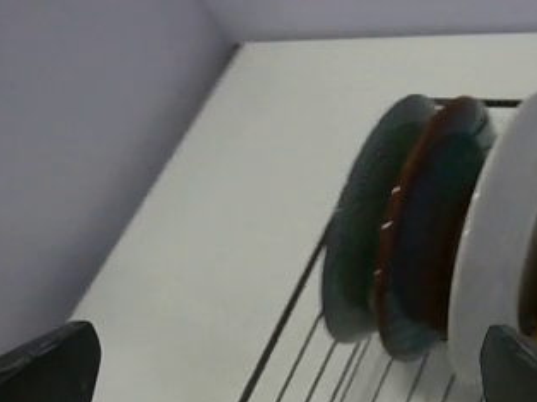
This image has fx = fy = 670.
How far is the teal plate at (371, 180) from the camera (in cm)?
50.7
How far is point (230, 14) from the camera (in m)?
1.01
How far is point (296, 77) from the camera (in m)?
0.90
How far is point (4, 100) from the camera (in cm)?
84.6
